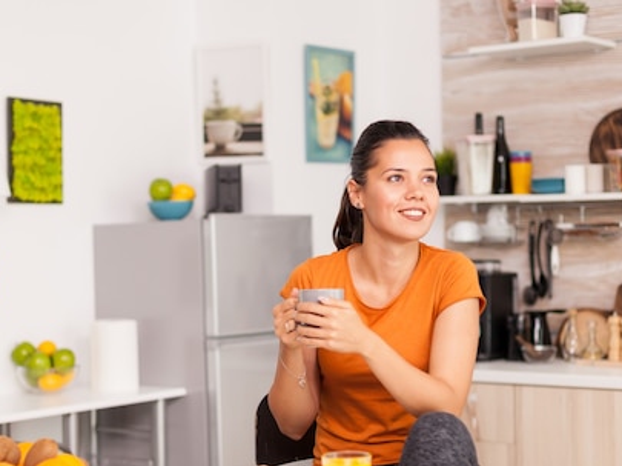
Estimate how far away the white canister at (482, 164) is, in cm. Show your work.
Edge pixels: (480, 134), (480, 195)
True size ≈ 21.8 cm
Size in the image = 195 − 134 = 61 px
Focal length ≈ 1340 px
Depth = focal length × true size / size in the image = 1340 × 21.8 / 61 = 478.9 cm
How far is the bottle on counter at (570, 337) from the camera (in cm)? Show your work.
Edge pixels: (570, 310), (571, 359)
True size ≈ 17.0 cm
Size in the image = √((571 − 570)² + (359 − 310)²) = 49 px
Depth = focal length × true size / size in the image = 1340 × 17.0 / 49 = 464.9 cm
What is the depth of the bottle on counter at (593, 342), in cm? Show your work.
Edge pixels: (597, 320), (590, 360)
True size ≈ 13.8 cm
Size in the image = √((597 − 590)² + (360 − 320)²) = 41 px
Depth = focal length × true size / size in the image = 1340 × 13.8 / 41 = 451.0 cm
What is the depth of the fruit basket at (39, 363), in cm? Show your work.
Edge pixels: (11, 359), (76, 359)
True size ≈ 21.8 cm
Size in the image = 76 − 11 = 65 px
Depth = focal length × true size / size in the image = 1340 × 21.8 / 65 = 449.4 cm
